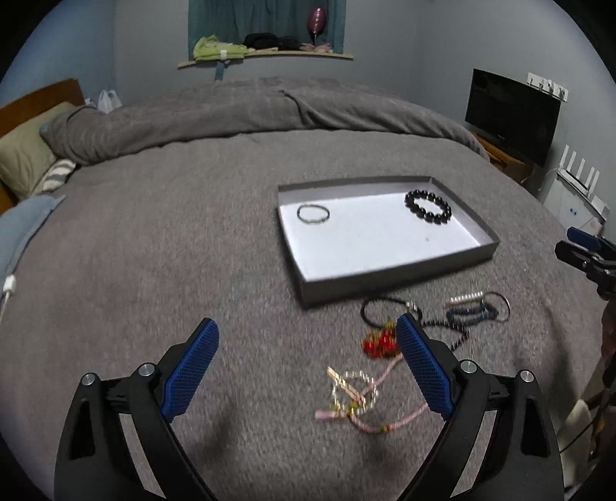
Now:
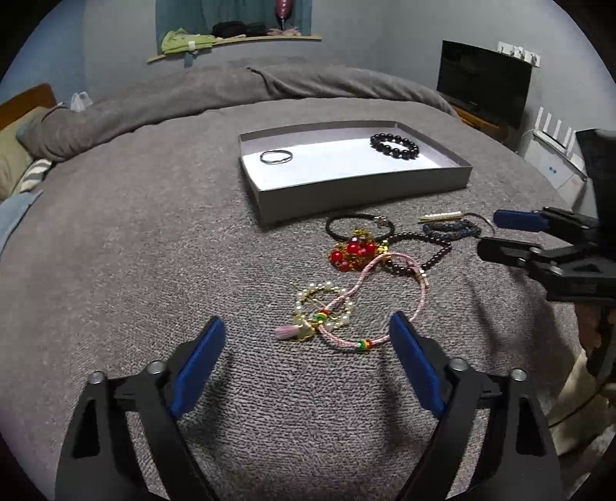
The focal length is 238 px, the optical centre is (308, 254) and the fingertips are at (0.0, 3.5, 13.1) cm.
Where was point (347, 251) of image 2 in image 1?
[378, 344]
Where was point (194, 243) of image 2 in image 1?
[235, 314]
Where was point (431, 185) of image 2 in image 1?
[459, 264]
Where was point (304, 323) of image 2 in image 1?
[339, 409]
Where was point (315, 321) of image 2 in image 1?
[347, 407]
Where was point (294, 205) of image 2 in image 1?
[334, 290]
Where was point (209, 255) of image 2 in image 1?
[251, 330]
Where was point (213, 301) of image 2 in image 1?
[259, 381]
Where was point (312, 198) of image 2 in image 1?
[352, 285]
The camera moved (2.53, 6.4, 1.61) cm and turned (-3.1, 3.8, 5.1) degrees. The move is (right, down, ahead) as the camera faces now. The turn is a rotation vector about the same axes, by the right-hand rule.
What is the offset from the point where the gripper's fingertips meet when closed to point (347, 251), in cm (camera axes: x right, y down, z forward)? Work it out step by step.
In image 1: (378, 344)
Lens distortion: too large to triangulate
Depth ≈ 18.1 cm
Right of the camera = (x − centre x) × depth ÷ focal length = (347 − 308) × 18.1 ÷ 238 = 3.0 cm
Down from the camera = (y − centre y) × depth ÷ focal length = (251 − 254) × 18.1 ÷ 238 = -0.2 cm
Offset = (right, down, depth) − fingertips = (3.0, -0.2, 18.1) − (0.0, 3.5, 13.1) = (3.0, -3.7, 5.0) cm
Between the fingers? no
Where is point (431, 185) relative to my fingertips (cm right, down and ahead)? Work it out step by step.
In image 1: (459, 264)
Lens distortion: too large to triangulate
Depth ≈ 25.0 cm
Right of the camera ≈ 14.8 cm
Down from the camera ≈ -8.3 cm
Offset = (right, down, depth) − fingertips = (14.8, -8.3, 25.0) − (0.0, 3.5, 13.1) = (14.8, -11.8, 11.9) cm
Between the fingers? no
